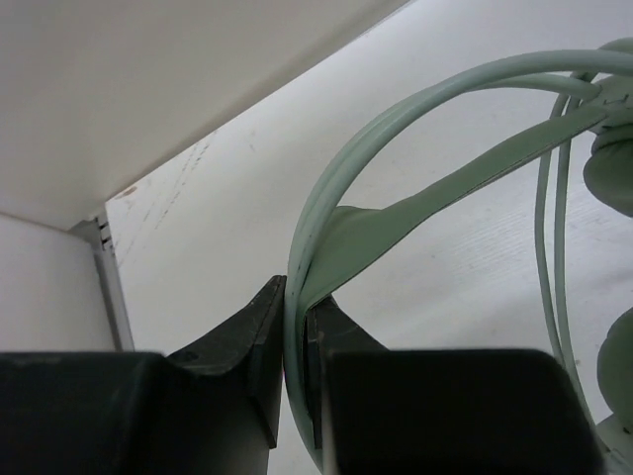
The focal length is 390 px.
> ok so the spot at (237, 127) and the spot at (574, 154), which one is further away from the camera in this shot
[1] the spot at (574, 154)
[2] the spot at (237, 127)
2
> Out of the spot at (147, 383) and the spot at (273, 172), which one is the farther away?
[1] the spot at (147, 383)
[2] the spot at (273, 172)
2
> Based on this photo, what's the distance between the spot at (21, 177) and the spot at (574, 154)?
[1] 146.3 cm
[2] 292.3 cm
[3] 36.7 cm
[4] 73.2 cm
4
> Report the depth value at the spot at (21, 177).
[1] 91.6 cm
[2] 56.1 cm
2
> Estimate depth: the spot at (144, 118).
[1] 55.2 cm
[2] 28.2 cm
1
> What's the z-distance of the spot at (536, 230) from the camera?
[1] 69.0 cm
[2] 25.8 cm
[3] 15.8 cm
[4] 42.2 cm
4
